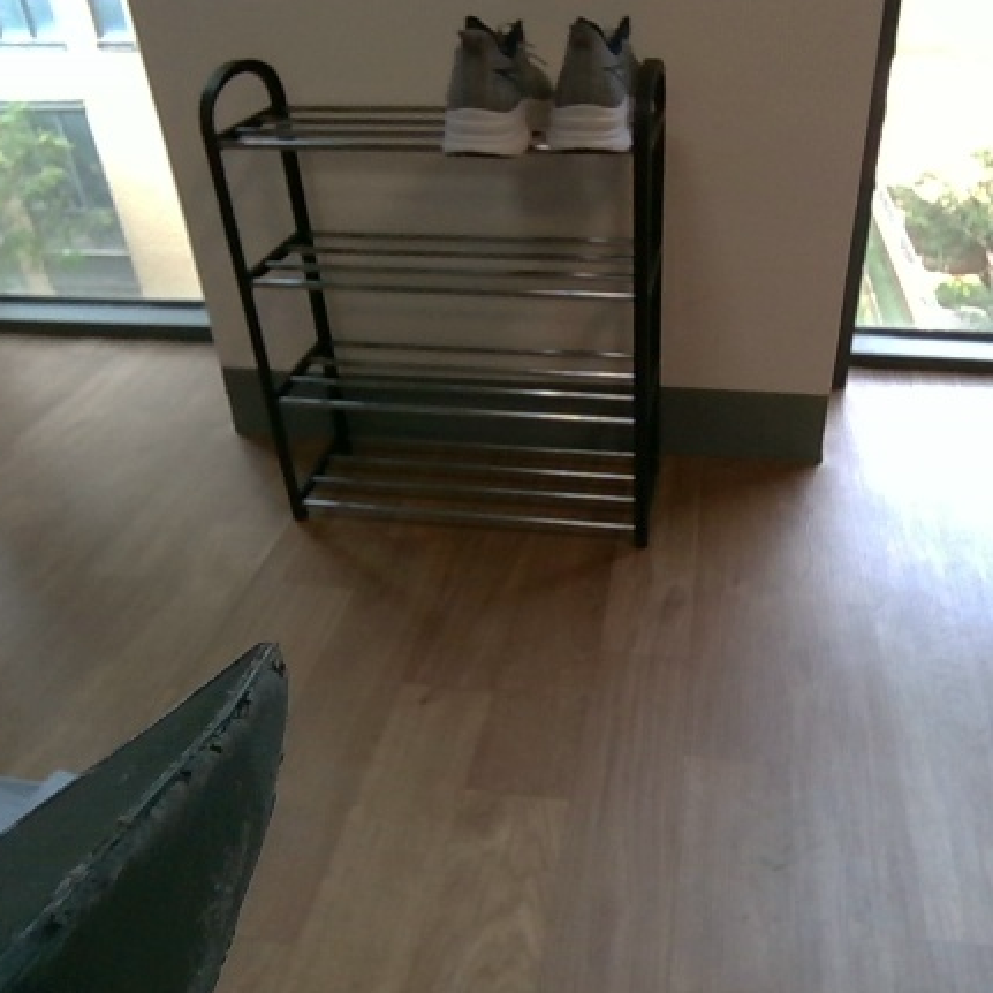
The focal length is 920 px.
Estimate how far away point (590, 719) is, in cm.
90.2
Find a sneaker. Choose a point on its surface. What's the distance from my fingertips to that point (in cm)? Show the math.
Where the fingertips would meet: pixel (664, 675), depth ≈ 10.0 cm
Sneaker: pixel (600, 67), depth ≈ 90.2 cm
Forward = object depth − fingertip depth = 90.2 − 10.0 = 80.2 cm
Right of the fingertips ≈ -0.1 cm
Down from the fingertips ≈ -41.9 cm
Total distance = √(forward² + right² + down²) = √(80.2² + (-0.1)² + (-41.9)²) = 90.5 cm
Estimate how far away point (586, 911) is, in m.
0.75
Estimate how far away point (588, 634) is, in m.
1.00
